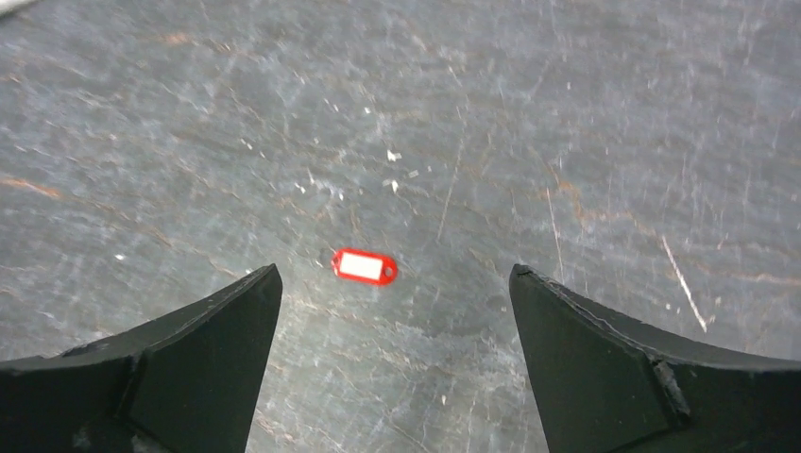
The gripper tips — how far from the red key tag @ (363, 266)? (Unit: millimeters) 154 millimeters
